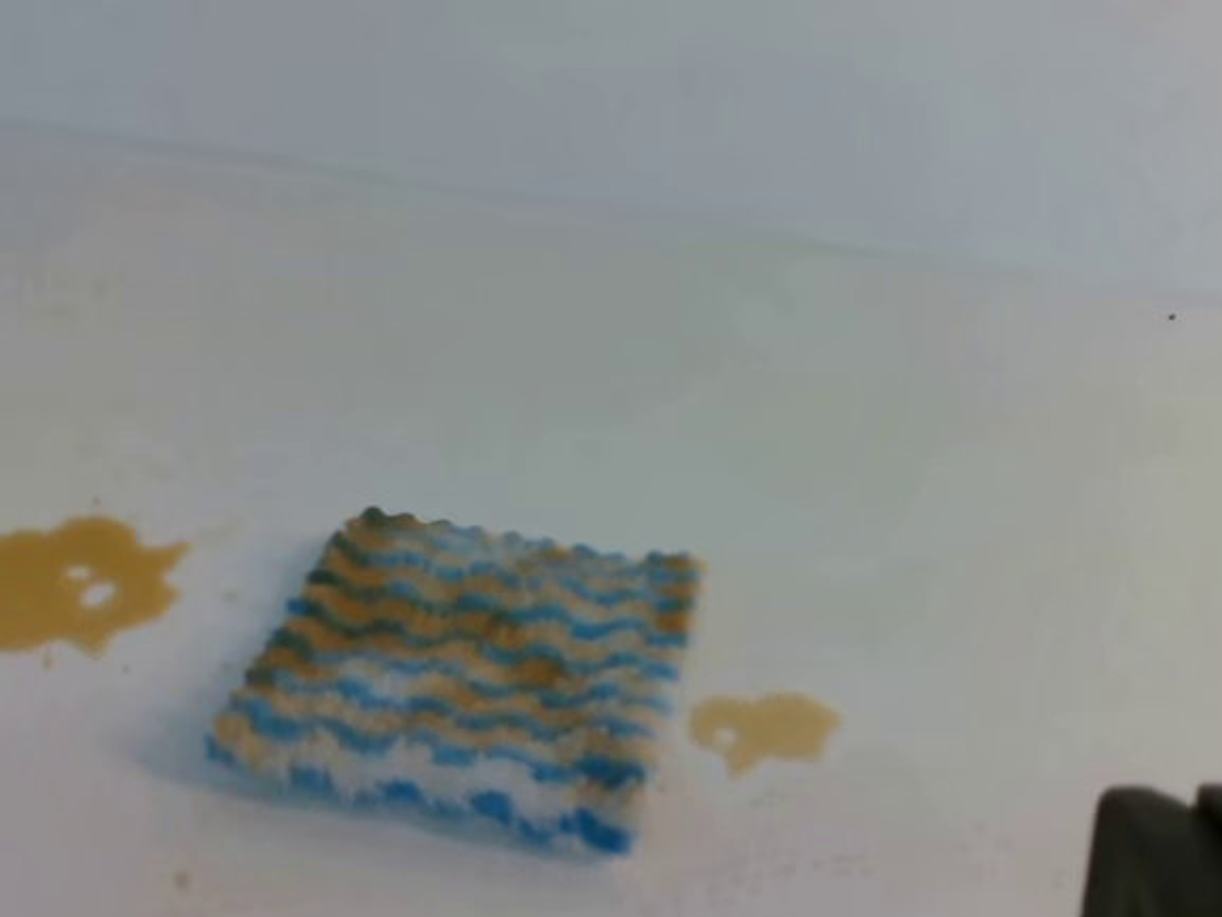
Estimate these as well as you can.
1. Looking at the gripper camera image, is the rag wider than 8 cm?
Yes
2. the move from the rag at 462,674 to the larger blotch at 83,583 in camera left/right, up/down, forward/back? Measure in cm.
10.3 cm left, 2.3 cm up, 1.7 cm forward
